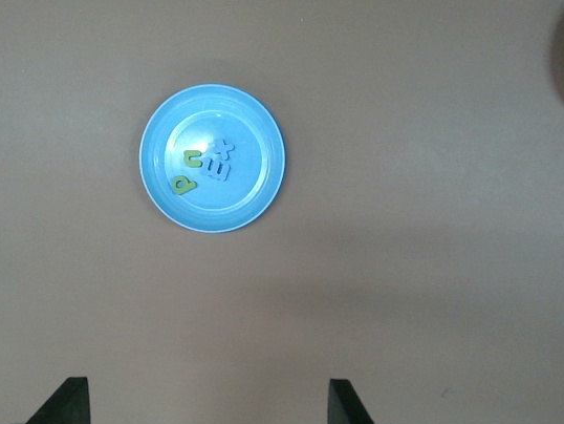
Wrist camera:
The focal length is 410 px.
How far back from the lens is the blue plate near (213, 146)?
570 millimetres from the camera.
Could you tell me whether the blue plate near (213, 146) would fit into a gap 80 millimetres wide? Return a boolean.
false
